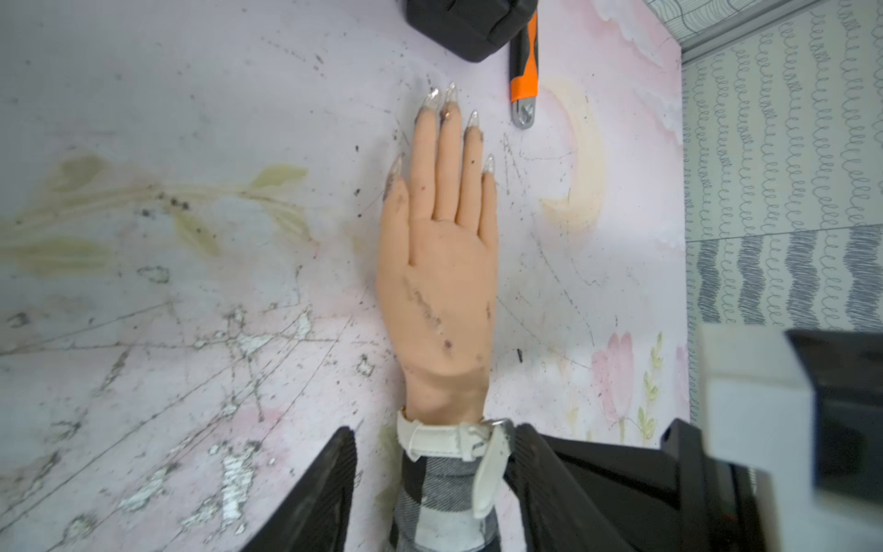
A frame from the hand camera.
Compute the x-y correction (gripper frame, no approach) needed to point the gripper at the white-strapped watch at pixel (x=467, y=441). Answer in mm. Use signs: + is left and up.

[-16, -53]

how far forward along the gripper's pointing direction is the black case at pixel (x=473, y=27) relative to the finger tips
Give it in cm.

19.1

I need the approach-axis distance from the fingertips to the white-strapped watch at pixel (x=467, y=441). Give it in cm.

3.9

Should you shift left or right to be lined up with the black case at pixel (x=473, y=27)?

right

